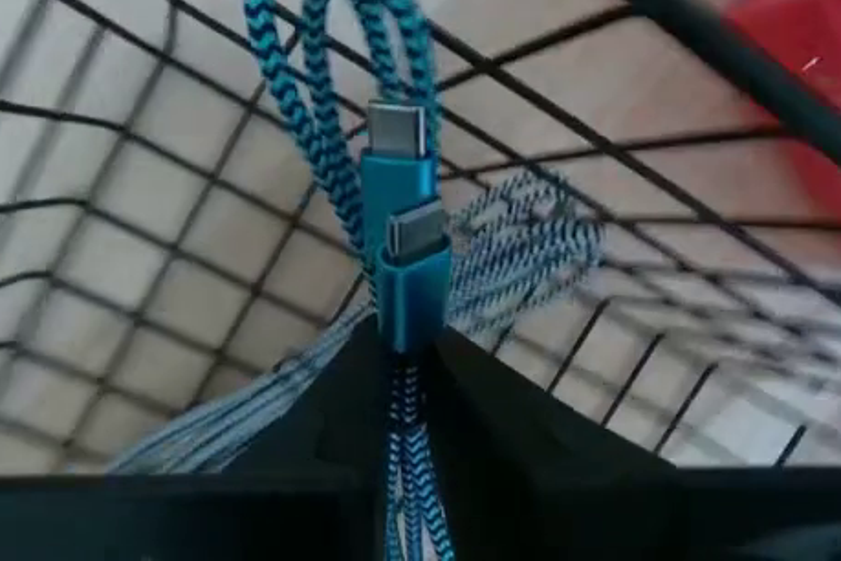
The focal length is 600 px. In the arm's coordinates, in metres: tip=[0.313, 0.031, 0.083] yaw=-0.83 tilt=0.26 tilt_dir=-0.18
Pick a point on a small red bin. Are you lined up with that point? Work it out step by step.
Small red bin: pixel (825, 11)
Where the gripper would land: (326, 254)
Offset right in the picture ≈ 0.124 m
Offset up in the picture ≈ 0.067 m
Picture right, in the arm's axes = (cos(yaw), sin(yaw)) = (cos(-0.83), sin(-0.83)) = (0.675, -0.738)
Picture up, in the arm's axes = (-sin(yaw), cos(yaw)) = (0.738, 0.675)
Move = offset right × picture right + offset up × picture up = 0.124 × (0.675, -0.738) + 0.067 × (0.738, 0.675) = (0.133, -0.046) m
Target = tip + move = (0.313, 0.031) + (0.133, -0.046) = (0.446, -0.015) m
Distance to move = √(0.133² + (-0.046)²) = 0.141 m
Lined up (within 0.02 m)? 0.141 ≥ 0.02, so no
